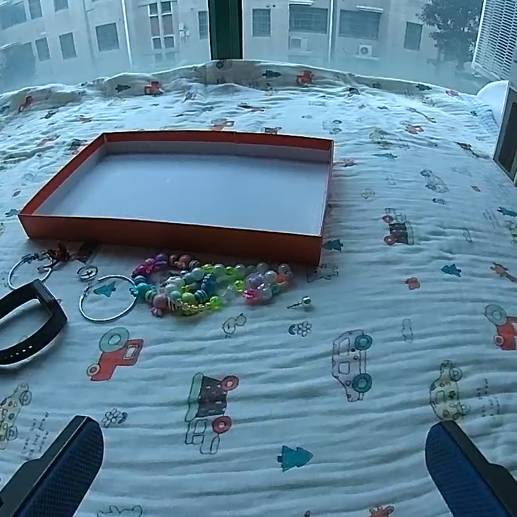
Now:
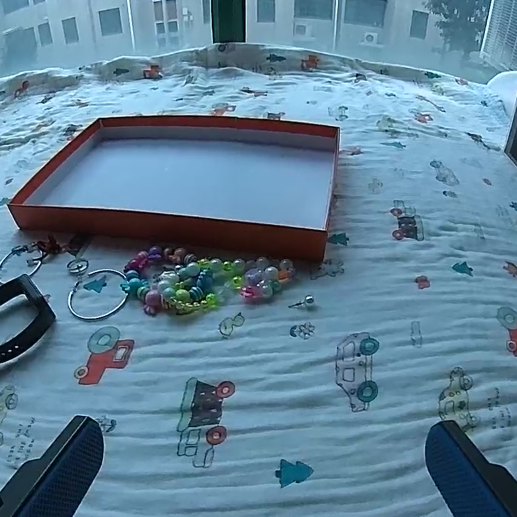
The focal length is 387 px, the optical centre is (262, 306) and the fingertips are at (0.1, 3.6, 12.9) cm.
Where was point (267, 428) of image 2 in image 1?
[268, 418]
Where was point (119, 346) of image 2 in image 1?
[128, 345]
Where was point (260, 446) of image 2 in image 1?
[262, 434]
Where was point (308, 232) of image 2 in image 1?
[304, 238]
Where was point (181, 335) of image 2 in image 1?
[187, 334]
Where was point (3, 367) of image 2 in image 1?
[17, 366]
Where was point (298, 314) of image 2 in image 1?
[296, 313]
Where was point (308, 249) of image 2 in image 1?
[305, 254]
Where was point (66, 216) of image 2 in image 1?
[74, 225]
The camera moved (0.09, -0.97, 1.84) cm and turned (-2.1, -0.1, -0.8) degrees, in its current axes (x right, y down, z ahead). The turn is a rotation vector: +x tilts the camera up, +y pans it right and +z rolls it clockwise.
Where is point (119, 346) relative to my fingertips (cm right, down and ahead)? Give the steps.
In image 1: (128, 345)
Lens distortion: small
With the camera's turn undone = (128, 345) rotated by (2.1, 0.1, 0.8) degrees = (129, 329)
Shift in y = 329 − 346 = -17 px
Pixels from centre = 329 − 306 = 23 px
Depth = (focal length × move down − pixels from centre × move ahead) ÷ shift = (387 × (-0.97) − 23 × 1.84) ÷ (-17) = (-375.39 − 42.32) ÷ (-17) = -417.71 ÷ (-17) = 24.6 cm
Right of the camera ≈ -9.5 cm
Down from the camera ≈ 2.7 cm
Offset = (right, down, depth) − fingertips = (-9.5, 2.7, 24.6) − (0.1, 3.6, 12.9) = (-9.6, -0.9, 11.7) cm
Between the fingers? no
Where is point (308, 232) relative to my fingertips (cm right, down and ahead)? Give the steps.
In image 1: (304, 238)
Lens distortion: small
With the camera's turn undone = (304, 238) rotated by (2.1, 0.1, 0.8) degrees = (306, 224)
Shift in y = 224 − 232 = -8 px, too small to triangulate
Depth ≈ 26.9 cm
Right of the camera = (x − centre x) × depth ÷ focal length = (308 − 262) × 26.9 ÷ 387 = 3.2 cm
Down from the camera = (y − centre y) × depth ÷ focal length = (232 − 306) × 26.9 ÷ 387 = -5.1 cm
Offset = (right, down, depth) − fingertips = (3.2, -5.1, 26.9) − (0.1, 3.6, 12.9) = (3.1, -8.7, 14.0) cm
Between the fingers? no
